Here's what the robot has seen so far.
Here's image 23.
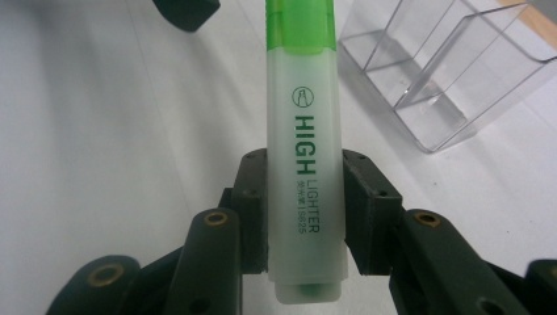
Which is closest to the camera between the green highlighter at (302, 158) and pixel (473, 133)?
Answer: the green highlighter at (302, 158)
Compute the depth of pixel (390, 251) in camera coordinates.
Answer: 7.0 cm
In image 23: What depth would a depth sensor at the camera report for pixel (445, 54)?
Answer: 16.6 cm
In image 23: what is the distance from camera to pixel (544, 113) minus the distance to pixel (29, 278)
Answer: 11.1 cm
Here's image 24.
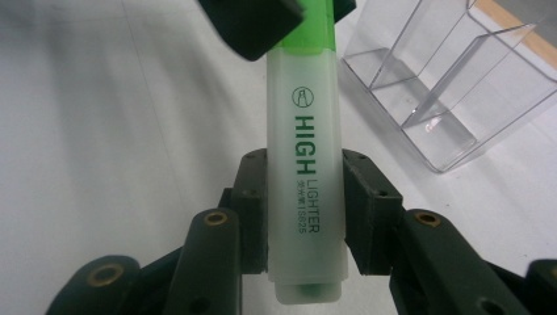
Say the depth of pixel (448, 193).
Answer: 19.2 cm
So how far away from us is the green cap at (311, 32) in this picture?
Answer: 8.7 cm
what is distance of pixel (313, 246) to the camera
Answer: 7.6 cm
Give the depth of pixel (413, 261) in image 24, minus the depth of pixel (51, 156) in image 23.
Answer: -10.2 cm
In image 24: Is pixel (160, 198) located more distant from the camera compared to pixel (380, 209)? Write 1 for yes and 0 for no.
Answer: 1
